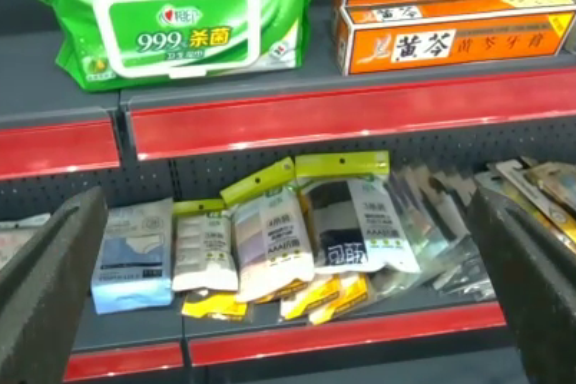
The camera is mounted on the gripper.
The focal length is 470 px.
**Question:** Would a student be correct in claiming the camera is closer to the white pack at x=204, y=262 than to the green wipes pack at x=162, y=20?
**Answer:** no

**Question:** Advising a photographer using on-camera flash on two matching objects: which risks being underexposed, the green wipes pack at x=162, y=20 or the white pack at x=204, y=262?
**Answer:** the white pack

